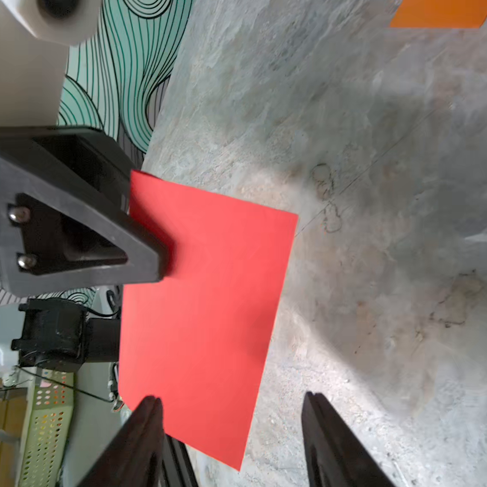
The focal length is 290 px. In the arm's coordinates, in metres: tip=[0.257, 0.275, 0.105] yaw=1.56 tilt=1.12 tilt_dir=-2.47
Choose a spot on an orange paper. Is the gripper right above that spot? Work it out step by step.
Orange paper: at (198, 319)
Going straight down, the gripper lands at: (383, 393)
Offset right in the image ≈ -0.030 m
Offset up in the image ≈ 0.033 m
Image right, in the arm's axes = (cos(yaw), sin(yaw)) = (cos(1.56), sin(1.56)) = (0.011, 1.000)
Image up, in the arm's axes = (-sin(yaw), cos(yaw)) = (-1.000, 0.011)
Move = offset right * image right + offset up * image up = -0.030 * (0.011, 1.000) + 0.033 * (-1.000, 0.011) = (-0.033, -0.030) m
Target = tip + move = (0.257, 0.275) + (-0.033, -0.030) = (0.224, 0.245) m
Length of the move = sqrt((-0.033)^2 + (-0.030)^2) = 0.045 m
Lined up (within 0.02 m)? 0.045 >= 0.02, so no
